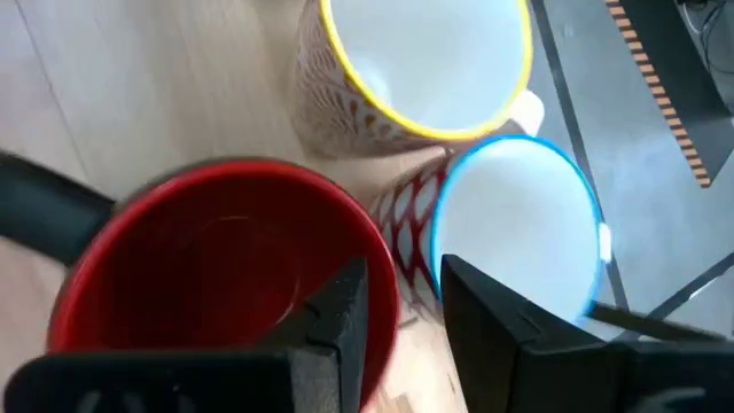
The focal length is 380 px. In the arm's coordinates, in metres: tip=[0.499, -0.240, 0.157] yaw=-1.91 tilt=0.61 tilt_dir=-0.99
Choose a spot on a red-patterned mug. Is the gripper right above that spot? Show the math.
Red-patterned mug: at (496, 205)
Going straight down, the gripper lands at: (316, 261)
Gap right in the image ≈ 0.043 m
Gap up in the image ≈ 0.023 m
Image right, in the arm's axes = (cos(yaw), sin(yaw)) = (cos(-1.91), sin(-1.91)) = (-0.333, -0.943)
Image up, in the arm's axes = (-sin(yaw), cos(yaw)) = (0.943, -0.333)
Move = gap right × image right + gap up × image up = 0.043 × (-0.333, -0.943) + 0.023 × (0.943, -0.333) = (0.007, -0.048) m
New position = tip + move = (0.499, -0.240) + (0.007, -0.048) = (0.506, -0.288) m
Length of the move = √(0.007² + (-0.048)²) = 0.049 m
Lined up (within 0.02 m)? 0.049 ≥ 0.02, so no
